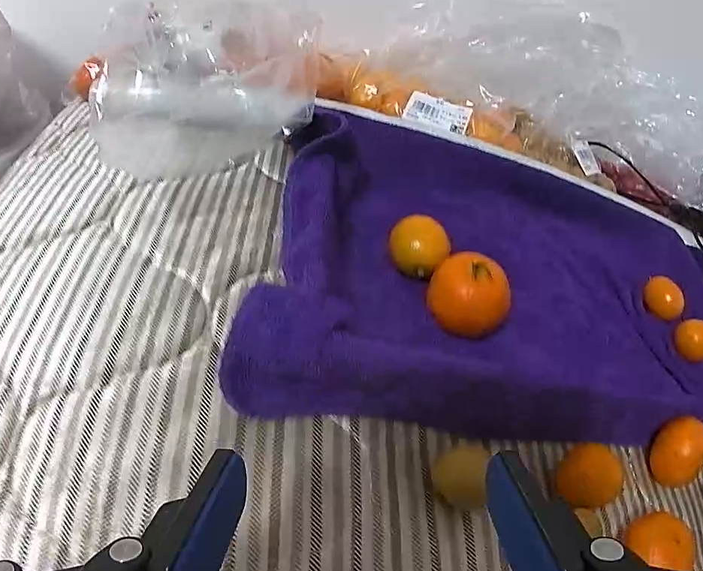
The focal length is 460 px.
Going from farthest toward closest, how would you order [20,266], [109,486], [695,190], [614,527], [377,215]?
[695,190] > [377,215] > [20,266] > [614,527] > [109,486]

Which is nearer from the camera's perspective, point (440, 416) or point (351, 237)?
point (440, 416)

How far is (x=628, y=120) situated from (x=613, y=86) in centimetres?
4.1

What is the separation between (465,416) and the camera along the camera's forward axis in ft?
0.617

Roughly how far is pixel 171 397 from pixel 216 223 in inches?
4.53

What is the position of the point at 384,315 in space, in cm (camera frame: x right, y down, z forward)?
(1.6, 1.5, 22.9)

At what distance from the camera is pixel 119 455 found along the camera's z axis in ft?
0.503

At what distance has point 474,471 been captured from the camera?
0.531 feet

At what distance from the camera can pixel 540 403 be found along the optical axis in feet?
0.610

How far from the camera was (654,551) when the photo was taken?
5.65 inches

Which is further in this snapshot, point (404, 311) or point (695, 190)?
point (695, 190)

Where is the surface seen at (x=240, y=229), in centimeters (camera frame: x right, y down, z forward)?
(-6.3, -3.3, 25.9)

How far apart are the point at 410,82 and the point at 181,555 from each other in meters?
0.419

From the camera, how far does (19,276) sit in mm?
198

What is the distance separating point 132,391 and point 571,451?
0.636ft

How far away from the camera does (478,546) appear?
160 mm

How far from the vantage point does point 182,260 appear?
23.3cm

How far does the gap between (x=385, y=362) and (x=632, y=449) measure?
0.535 feet

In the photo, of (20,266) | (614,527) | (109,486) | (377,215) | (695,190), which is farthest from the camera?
(695,190)

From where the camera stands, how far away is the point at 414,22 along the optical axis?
1.323 feet

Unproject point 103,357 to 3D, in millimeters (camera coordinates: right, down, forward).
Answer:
(-110, 29, 181)

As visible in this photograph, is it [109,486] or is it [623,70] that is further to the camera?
[623,70]

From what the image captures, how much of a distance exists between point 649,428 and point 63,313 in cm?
30.6
